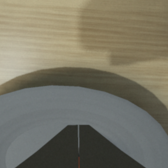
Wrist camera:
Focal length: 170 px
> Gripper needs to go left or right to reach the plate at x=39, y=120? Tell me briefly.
I'm going with left.
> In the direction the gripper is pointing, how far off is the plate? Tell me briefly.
I'd say 2.2 in.
